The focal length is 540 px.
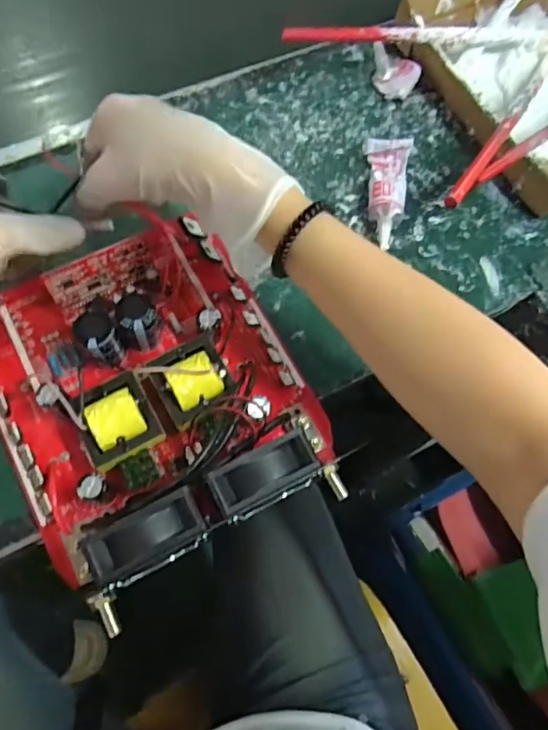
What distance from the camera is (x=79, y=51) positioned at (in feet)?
3.099

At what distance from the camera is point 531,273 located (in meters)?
0.399

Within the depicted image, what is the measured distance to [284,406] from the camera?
35.5cm

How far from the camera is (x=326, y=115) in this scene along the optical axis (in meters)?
0.430

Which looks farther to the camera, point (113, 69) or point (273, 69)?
point (113, 69)

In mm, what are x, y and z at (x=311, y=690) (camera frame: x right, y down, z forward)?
(32, 275, 460)

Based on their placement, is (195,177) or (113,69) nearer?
(195,177)

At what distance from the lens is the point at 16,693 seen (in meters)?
0.493

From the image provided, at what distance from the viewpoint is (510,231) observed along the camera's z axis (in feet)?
1.348

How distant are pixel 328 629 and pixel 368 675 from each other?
5.0 centimetres

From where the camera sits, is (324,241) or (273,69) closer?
(324,241)

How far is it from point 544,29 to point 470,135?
0.116 meters

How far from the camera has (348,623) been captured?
493 mm

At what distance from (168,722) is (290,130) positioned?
22.27 inches

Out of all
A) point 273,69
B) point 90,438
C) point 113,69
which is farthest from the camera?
point 113,69

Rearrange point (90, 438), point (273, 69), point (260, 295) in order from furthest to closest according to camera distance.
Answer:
point (273, 69) > point (260, 295) > point (90, 438)

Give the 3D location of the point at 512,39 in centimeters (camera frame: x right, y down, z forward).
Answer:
(19.7, -26.9, 43.7)

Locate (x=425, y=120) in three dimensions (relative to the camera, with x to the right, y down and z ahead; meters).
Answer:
(0.124, -0.200, 0.435)

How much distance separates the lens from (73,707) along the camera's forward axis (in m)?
0.500

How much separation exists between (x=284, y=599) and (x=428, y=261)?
1.062 feet

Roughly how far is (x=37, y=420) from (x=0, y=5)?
2.767 feet

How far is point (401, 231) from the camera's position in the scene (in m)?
0.406

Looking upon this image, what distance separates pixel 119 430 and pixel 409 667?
441 millimetres
